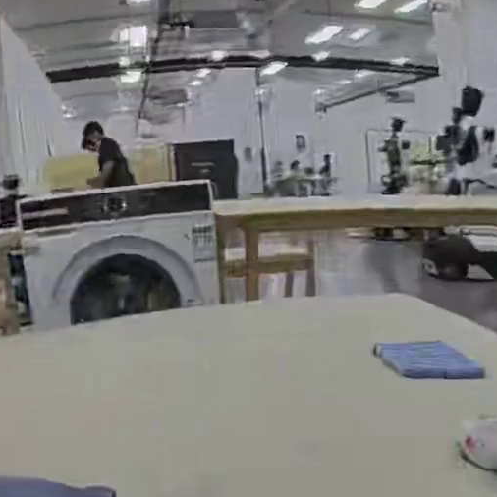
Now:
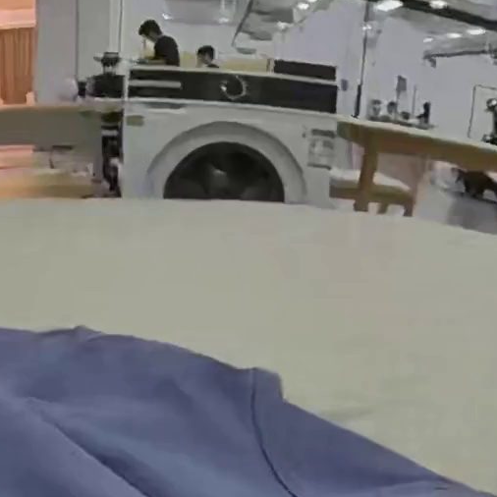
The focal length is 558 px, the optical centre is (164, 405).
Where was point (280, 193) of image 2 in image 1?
[175, 292]
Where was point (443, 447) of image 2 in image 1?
out of view
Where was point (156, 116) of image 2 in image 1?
[51, 243]
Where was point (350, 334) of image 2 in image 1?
[192, 436]
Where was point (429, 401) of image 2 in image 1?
[244, 482]
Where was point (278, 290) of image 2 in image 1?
[140, 406]
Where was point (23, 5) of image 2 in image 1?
out of view
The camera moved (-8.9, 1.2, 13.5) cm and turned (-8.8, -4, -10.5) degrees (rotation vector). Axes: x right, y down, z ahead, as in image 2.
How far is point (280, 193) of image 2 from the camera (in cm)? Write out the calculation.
Same point in image 1: (175, 292)
Lens distortion: too large to triangulate
Depth ≈ 147.1 cm
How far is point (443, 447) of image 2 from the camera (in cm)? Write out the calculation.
Same point in image 1: out of view, so can't triangulate
Depth ≈ 32.6 cm
